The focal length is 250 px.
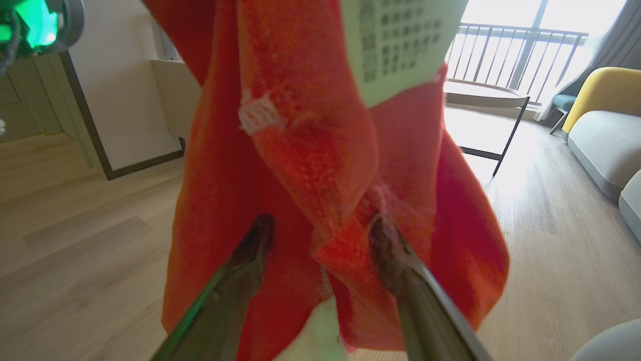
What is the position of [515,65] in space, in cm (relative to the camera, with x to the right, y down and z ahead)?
(220.3, -129.1, 272.4)

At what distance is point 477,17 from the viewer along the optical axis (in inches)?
107.27

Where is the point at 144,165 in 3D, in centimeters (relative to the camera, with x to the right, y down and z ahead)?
(-94.8, -7.7, 132.0)

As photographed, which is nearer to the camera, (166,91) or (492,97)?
(492,97)

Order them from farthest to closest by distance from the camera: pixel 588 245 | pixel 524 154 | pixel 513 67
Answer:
pixel 513 67 → pixel 524 154 → pixel 588 245

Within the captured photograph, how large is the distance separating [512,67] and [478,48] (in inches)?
16.97

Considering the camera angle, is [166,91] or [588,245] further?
[166,91]

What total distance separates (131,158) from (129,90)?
1.121 ft

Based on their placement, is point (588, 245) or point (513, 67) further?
point (513, 67)

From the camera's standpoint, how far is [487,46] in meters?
2.797

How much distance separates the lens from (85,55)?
3.256 feet

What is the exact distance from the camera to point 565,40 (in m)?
2.401

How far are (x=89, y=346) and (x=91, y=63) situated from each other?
1103 millimetres

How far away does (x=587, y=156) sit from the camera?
1.501 m

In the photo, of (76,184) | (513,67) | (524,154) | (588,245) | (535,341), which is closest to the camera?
(535,341)

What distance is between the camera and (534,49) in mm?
2578

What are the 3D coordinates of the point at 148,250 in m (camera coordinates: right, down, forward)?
(-0.563, 0.233, 0.799)

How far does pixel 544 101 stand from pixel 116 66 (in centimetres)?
371.6

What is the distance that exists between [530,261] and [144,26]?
6.150 feet

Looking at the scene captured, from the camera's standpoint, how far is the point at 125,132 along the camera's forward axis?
1.212m

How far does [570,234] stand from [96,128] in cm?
209.6

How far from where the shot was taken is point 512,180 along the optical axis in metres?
1.353

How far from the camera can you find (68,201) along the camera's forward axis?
100.4 cm
